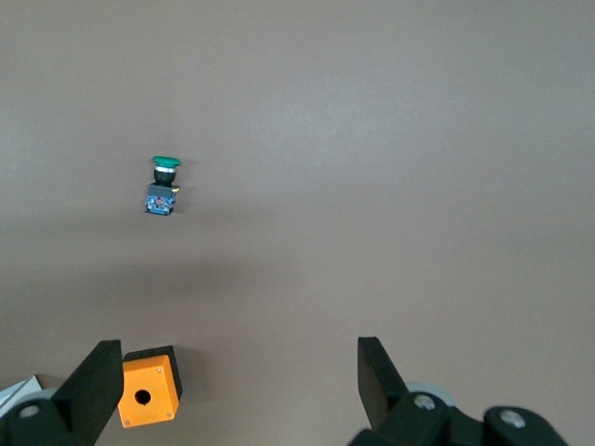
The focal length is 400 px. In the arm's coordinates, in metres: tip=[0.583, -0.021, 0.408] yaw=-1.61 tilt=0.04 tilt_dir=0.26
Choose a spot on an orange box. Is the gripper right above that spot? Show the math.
Orange box: pixel (153, 386)
Spot straight below the gripper: (260, 220)
Offset right in the picture: about -0.146 m
Offset up in the picture: about -0.215 m
Picture right, in the arm's axes = (cos(yaw), sin(yaw)) = (cos(-1.61), sin(-1.61)) = (-0.039, -0.999)
Picture up, in the arm's axes = (-sin(yaw), cos(yaw)) = (0.999, -0.039)
Move = offset right * picture right + offset up * picture up = -0.146 * (-0.039, -0.999) + (-0.215) * (0.999, -0.039) = (-0.209, 0.154) m
Goal = tip + move = (0.583, -0.021) + (-0.209, 0.154) = (0.374, 0.133) m
Distance to move = sqrt((-0.209)^2 + 0.154^2) = 0.260 m
Lined up (within 0.02 m)? 0.260 >= 0.02, so no
